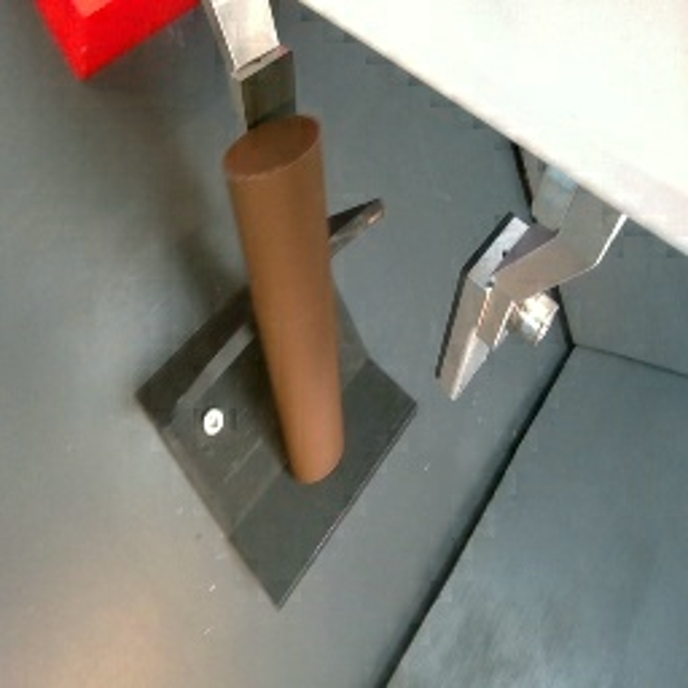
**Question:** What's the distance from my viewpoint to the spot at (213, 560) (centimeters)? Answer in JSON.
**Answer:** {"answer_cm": 23.2}

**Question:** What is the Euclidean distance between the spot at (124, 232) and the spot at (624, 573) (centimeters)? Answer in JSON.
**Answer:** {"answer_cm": 39.5}

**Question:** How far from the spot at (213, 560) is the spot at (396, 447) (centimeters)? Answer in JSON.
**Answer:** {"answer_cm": 13.6}

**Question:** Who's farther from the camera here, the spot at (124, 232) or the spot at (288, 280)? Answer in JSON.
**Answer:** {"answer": "spot at (124, 232)"}

